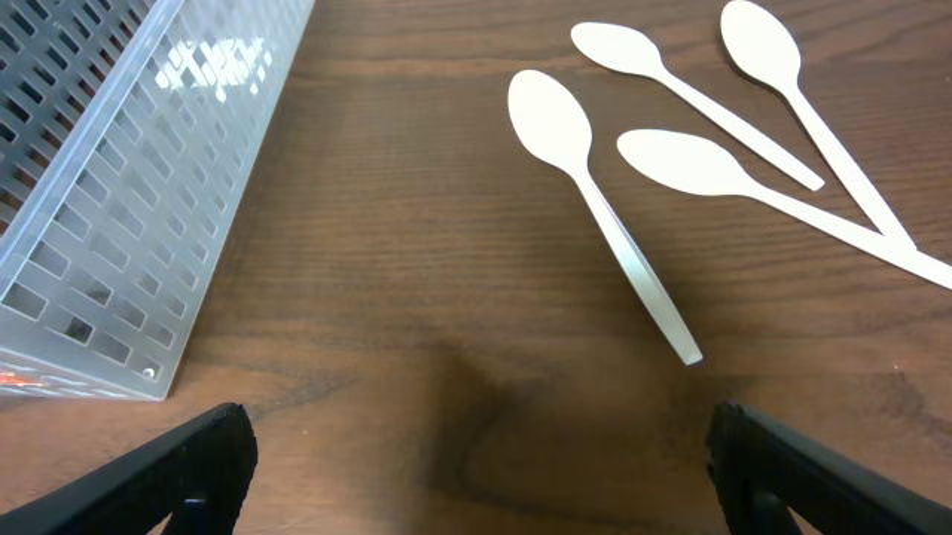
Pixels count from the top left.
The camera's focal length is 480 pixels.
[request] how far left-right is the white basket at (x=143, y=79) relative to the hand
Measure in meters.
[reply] left by 0.122 m
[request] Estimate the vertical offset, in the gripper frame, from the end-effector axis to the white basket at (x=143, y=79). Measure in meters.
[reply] up by 0.060 m
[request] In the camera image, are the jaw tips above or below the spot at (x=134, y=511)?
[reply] above
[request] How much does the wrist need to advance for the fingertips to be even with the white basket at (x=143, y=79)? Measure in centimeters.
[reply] 11.6 cm
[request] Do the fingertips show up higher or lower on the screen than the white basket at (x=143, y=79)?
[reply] lower
